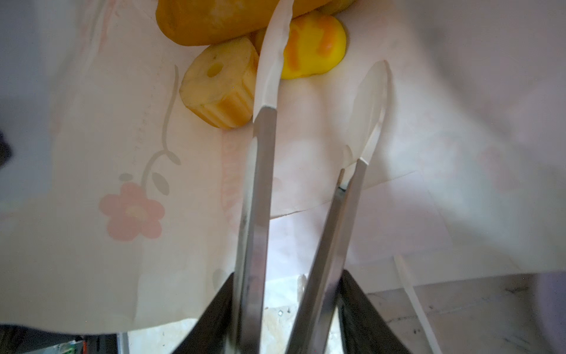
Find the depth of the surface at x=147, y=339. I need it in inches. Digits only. 8
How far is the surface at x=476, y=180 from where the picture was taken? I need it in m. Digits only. 0.11
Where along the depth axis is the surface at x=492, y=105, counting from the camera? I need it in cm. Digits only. 11
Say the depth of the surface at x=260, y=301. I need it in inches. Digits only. 3
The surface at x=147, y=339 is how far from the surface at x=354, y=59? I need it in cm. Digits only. 33
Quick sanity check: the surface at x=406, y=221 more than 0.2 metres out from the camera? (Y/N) N
